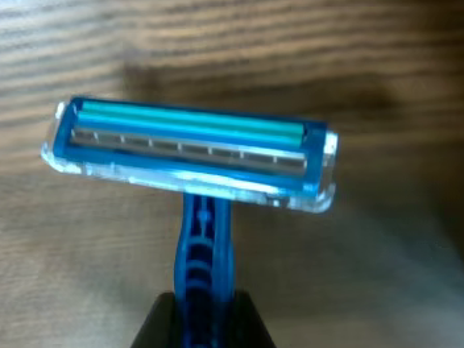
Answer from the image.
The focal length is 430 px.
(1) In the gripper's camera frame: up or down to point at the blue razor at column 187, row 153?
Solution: up
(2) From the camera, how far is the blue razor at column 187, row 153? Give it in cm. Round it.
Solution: 7
